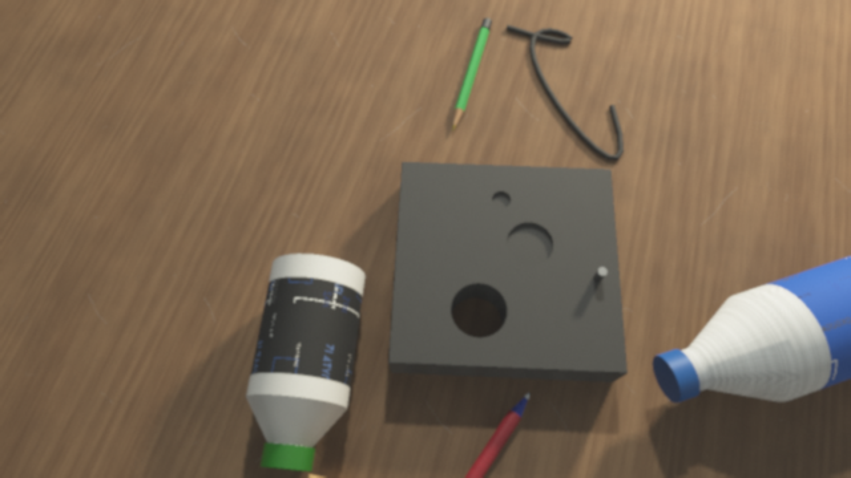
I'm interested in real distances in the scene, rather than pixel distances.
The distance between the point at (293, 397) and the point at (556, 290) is 18 centimetres.
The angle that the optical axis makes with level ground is 67°.
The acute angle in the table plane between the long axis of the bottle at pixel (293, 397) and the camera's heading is 6°.
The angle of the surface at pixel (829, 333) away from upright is 77°.
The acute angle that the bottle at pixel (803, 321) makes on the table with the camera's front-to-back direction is 73°.
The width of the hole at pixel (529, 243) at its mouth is 3 centimetres.
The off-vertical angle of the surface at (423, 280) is 90°.
